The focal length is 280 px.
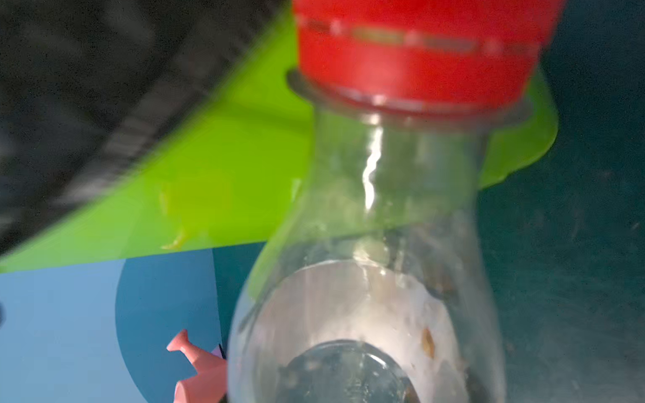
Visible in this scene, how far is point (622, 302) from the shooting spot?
0.534ft

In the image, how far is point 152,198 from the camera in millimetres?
100

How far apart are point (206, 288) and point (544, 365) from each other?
733 mm

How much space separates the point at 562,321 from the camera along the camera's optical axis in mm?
187

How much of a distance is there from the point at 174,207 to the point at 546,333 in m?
0.250

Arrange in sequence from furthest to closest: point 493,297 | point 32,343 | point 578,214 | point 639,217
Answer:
1. point 32,343
2. point 493,297
3. point 578,214
4. point 639,217

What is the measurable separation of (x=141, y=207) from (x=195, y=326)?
28.20 inches

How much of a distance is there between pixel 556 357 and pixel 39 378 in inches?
32.30

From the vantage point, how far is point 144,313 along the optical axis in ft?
2.254

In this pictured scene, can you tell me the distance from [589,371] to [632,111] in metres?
0.160

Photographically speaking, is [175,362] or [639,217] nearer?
[639,217]

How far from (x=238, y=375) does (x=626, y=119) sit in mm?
248

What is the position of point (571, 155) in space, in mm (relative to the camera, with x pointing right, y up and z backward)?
(176, 30, -185)

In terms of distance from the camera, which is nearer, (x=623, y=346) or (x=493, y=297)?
(x=623, y=346)

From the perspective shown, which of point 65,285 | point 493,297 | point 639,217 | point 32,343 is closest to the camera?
point 639,217

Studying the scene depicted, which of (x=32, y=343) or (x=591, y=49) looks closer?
(x=591, y=49)

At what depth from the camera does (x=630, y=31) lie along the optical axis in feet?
0.532

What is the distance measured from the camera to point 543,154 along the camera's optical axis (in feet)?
0.649

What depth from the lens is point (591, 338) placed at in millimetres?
174

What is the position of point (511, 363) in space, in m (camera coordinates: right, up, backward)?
(0.149, -0.119, -0.211)

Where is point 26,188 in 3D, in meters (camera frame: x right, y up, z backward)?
(-0.068, 0.003, -0.071)

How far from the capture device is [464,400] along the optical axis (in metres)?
0.069

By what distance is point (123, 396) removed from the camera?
0.620 meters
